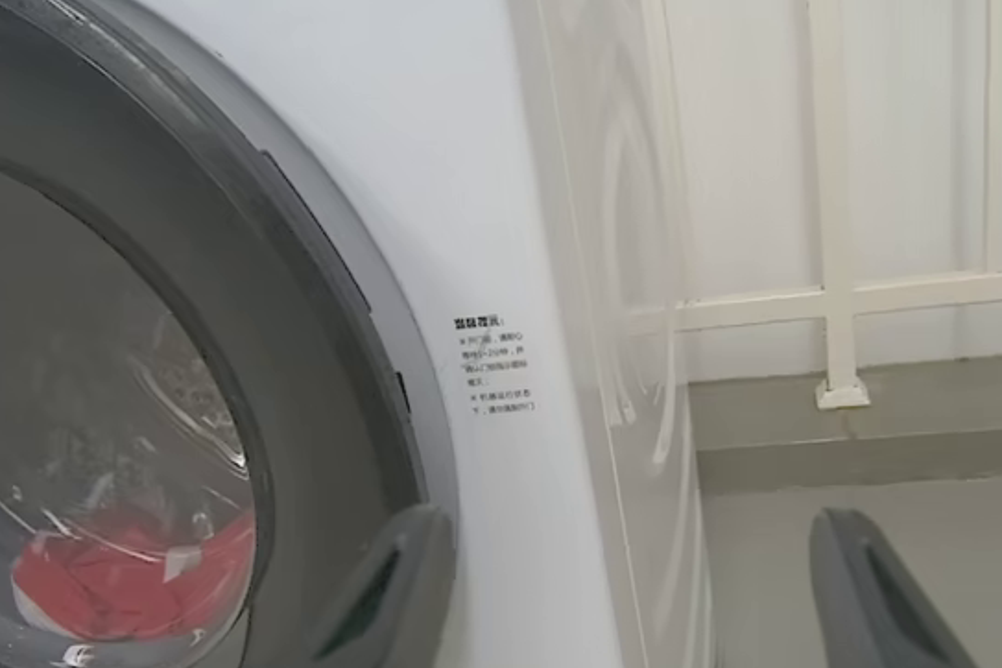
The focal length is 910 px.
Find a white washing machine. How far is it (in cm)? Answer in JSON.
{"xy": [41, 122], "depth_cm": 34.1}
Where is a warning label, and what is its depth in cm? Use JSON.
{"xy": [493, 353], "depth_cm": 38.9}
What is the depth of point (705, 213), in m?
1.346
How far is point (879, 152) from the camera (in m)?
1.294
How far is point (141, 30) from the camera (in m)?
0.332
